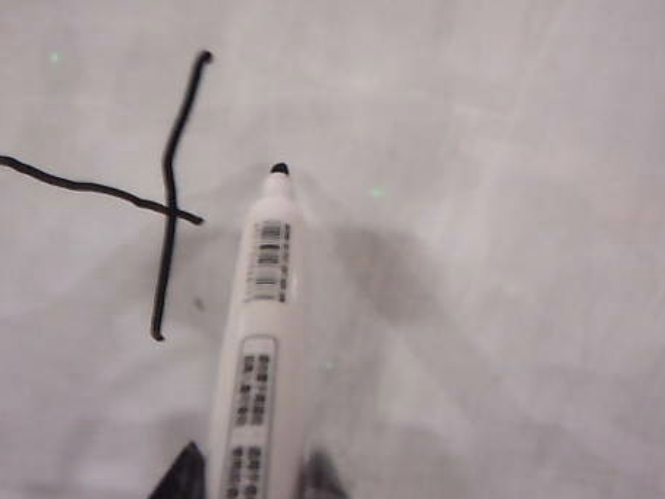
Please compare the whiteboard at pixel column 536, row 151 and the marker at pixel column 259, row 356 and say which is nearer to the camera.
the marker

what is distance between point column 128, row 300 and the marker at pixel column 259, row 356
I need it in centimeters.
9.8 centimeters

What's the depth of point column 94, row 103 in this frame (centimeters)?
17.0 centimeters

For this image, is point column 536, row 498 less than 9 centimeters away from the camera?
no

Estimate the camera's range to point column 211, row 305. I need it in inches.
7.6 inches

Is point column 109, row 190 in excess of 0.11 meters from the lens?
yes

